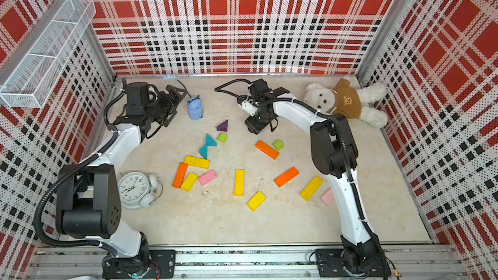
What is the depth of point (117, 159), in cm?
52.9
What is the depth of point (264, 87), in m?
0.868
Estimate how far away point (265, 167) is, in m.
0.943
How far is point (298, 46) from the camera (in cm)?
117.8
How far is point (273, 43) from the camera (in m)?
1.165
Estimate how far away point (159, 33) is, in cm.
110.3
